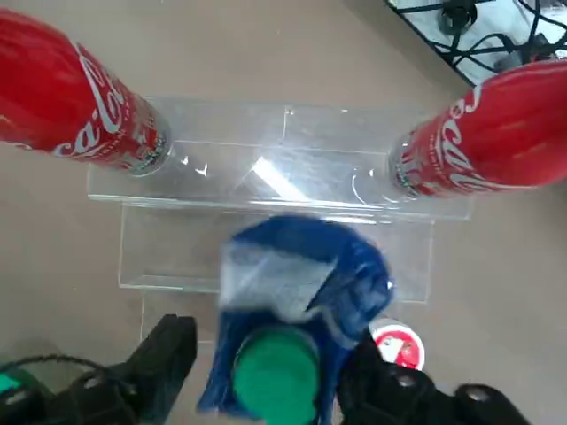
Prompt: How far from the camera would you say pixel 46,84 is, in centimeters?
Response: Looks like 12.3 cm.

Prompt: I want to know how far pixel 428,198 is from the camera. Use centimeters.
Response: 23.6 cm, roughly.

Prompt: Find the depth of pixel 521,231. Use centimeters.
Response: I'd estimate 41.0 cm.

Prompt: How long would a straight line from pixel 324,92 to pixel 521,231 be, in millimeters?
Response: I'd say 290 mm.

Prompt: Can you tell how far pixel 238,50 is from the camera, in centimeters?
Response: About 39.9 cm.

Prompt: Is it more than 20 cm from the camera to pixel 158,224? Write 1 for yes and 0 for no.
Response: 1

